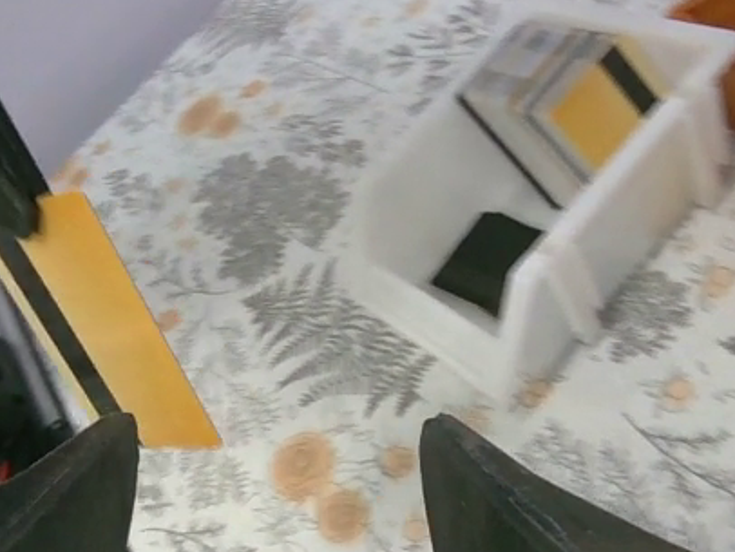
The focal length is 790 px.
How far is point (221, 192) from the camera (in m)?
0.600
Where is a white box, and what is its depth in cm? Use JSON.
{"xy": [442, 178], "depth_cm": 41.9}
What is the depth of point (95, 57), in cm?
76.8
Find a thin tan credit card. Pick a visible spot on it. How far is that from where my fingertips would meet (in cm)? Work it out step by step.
Where the fingertips would meet: at (278, 427), depth ≈ 14.9 cm
Thin tan credit card: at (58, 268), depth ≈ 21.4 cm
Forward = object depth - fingertip depth = 21.4 - 14.9 = 6.5 cm
Right of the fingertips ≈ -6.0 cm
Down from the fingertips ≈ -3.5 cm
Straight-line distance = √(forward² + right² + down²) = √(6.5² + (-6.0)² + (-3.5)²) = 9.5 cm
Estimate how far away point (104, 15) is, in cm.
75.0
